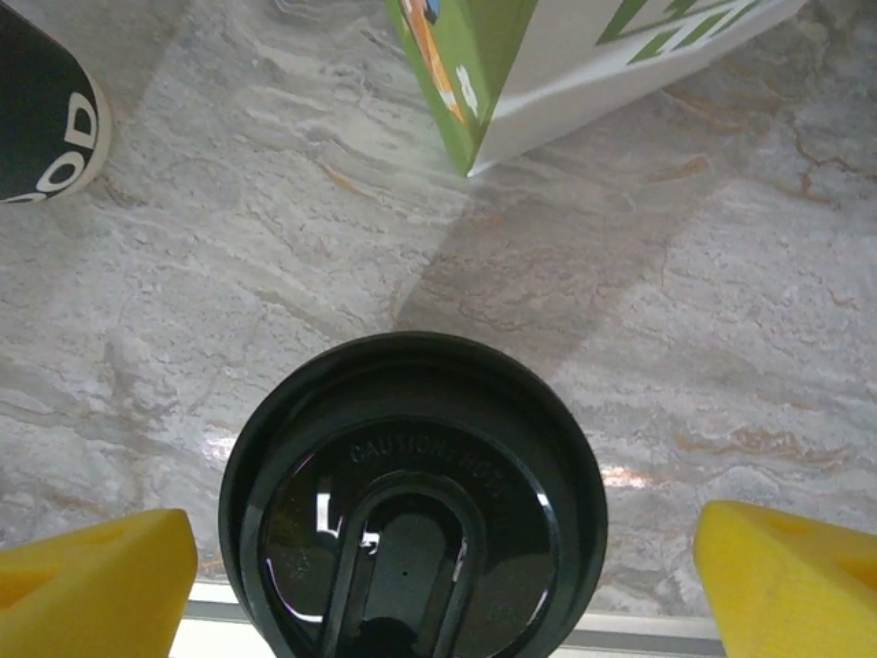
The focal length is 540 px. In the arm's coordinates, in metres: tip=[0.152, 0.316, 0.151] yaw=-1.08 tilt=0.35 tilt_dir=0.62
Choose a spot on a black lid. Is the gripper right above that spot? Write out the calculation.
Black lid: at (413, 499)
Spot straight below the gripper: (449, 499)
Error right in the image ≈ -0.007 m
Error up in the image ≈ 0.000 m
Image right, in the arm's axes = (cos(yaw), sin(yaw)) = (cos(-1.08), sin(-1.08)) = (0.471, -0.882)
Image up, in the arm's axes = (-sin(yaw), cos(yaw)) = (0.882, 0.471)
Move = error right × image right + error up × image up = -0.007 × (0.471, -0.882) + 0.000 × (0.882, 0.471) = (-0.003, 0.006) m
Target = tip + move = (0.152, 0.316) + (-0.003, 0.006) = (0.149, 0.322) m
Length of the move = √((-0.003)² + 0.006²) = 0.007 m
Lined up (within 0.02 m)? 0.007 < 0.02, so yes
